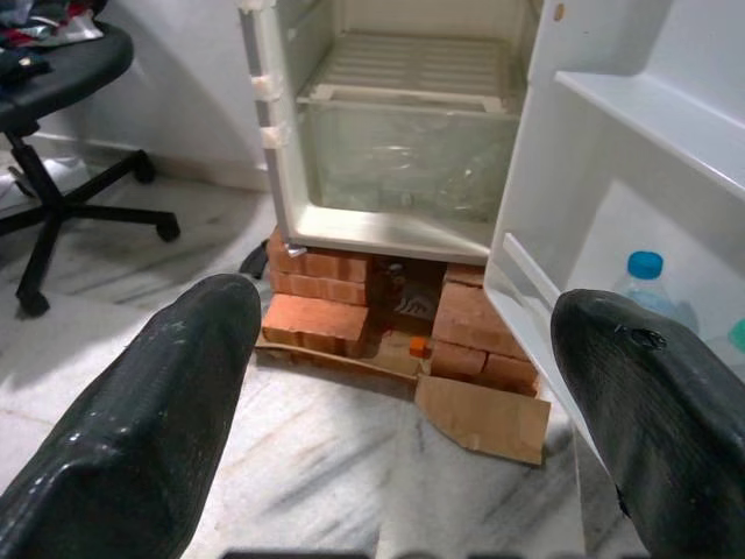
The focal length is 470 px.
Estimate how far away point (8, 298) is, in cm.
108.2
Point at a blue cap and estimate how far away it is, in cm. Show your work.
Pixel: (645, 264)
Edges: (628, 265), (662, 265)
Size in the image = 662 - 628 = 34 px
Real size: about 3.1 cm
Distance from the camera = focal length * real size / size in the image = 470 * 3.1 / 34 = 42.9 cm
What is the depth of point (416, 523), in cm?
76.8
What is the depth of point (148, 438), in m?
0.058
